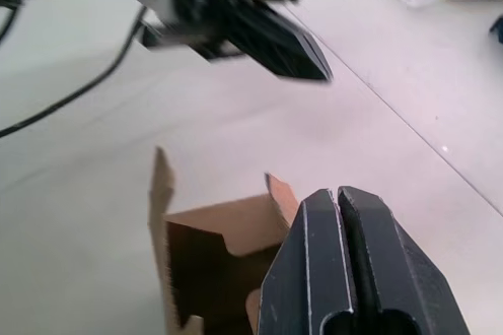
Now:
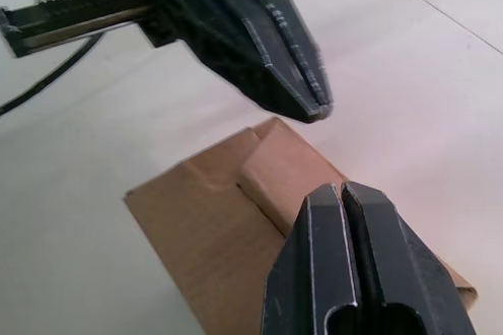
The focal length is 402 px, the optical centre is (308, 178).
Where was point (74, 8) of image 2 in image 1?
moved
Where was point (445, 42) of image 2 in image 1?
[385, 131]
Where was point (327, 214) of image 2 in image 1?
on the gripper
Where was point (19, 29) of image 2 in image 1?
moved
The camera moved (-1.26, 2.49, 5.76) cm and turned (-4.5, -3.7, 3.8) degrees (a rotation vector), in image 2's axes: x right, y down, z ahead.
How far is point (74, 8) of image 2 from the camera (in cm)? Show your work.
In image 1: it moved, so can't triangulate
Depth ≈ 13.1 cm
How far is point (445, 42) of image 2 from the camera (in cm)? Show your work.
In image 1: (385, 131)
Lens distortion: small
Without the rotation = (385, 131) rotated by (4.5, 3.7, -3.8) degrees = (409, 92)
Disparity in y = 92 − 42 = 50 px
Pixels from centre = 92 − 178 = -86 px
Depth = (focal length × move down − pixels from centre × move ahead) ÷ disparity = (402 × 2.49 − (-86) × 5.76) ÷ 50 = (1000.98 − (-495.36)) ÷ 50 = 1496.34 ÷ 50 = 29.9 cm
